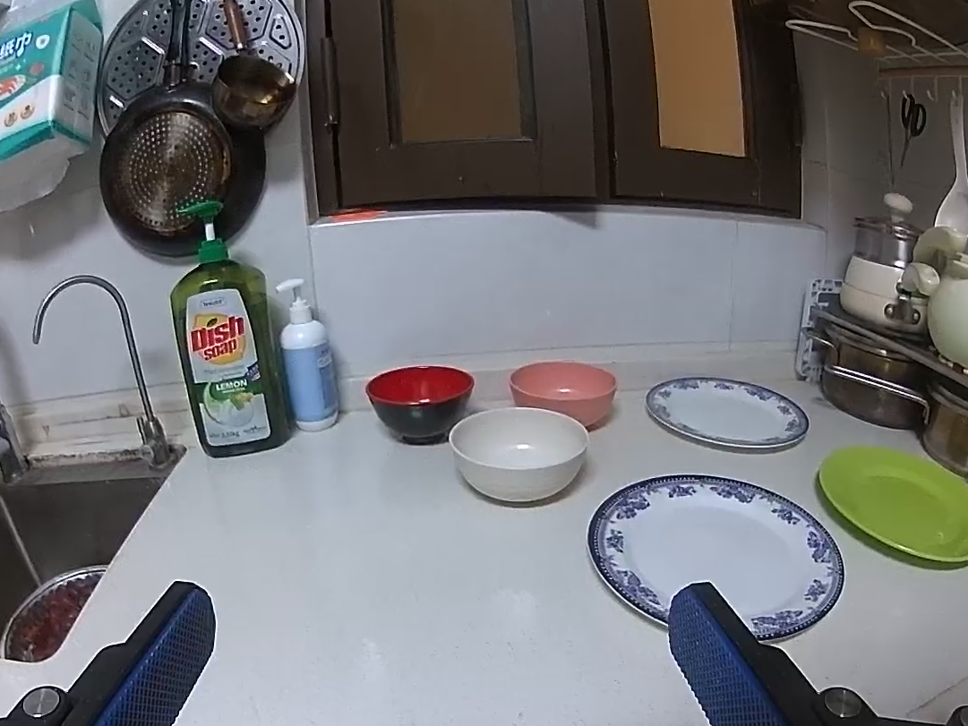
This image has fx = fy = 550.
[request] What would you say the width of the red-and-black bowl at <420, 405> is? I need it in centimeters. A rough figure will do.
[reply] 9
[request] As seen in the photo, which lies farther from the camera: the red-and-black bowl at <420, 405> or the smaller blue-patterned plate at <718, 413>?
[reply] smaller blue-patterned plate
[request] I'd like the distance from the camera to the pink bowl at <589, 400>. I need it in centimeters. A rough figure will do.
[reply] 56
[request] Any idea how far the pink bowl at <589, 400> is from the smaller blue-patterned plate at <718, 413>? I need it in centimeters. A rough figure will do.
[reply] 20
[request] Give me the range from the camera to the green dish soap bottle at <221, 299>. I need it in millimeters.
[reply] 516
